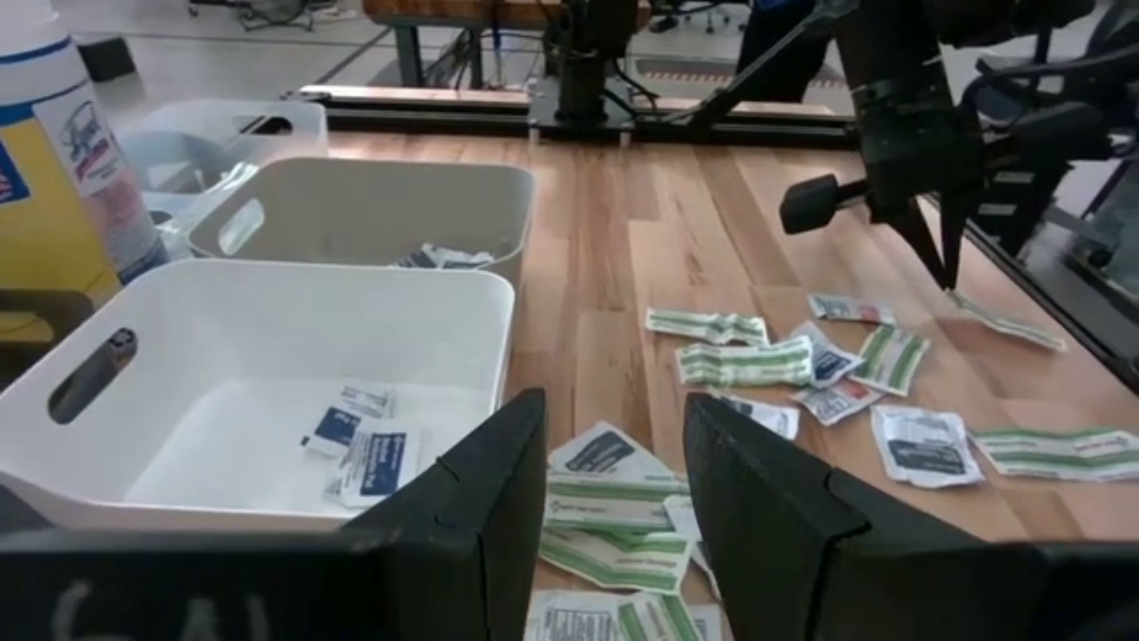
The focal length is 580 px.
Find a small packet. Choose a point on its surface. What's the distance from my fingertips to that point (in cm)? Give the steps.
Where the fingertips would meet: at (626, 426), depth: about 11.0 cm
Small packet: at (919, 435), depth: about 32.5 cm
Forward = object depth - fingertip depth = 32.5 - 11.0 = 21.5 cm
Right of the fingertips: about 18.7 cm
Down from the fingertips: about 4.3 cm
Distance = sqrt(forward^2 + right^2 + down^2) = sqrt(21.5^2 + 18.7^2 + 4.3^2) = 28.8 cm
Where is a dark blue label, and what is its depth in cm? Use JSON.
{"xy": [385, 444], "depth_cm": 29.9}
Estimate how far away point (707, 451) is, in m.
0.09
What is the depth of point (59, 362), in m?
0.25
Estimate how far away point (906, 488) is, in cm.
29.8
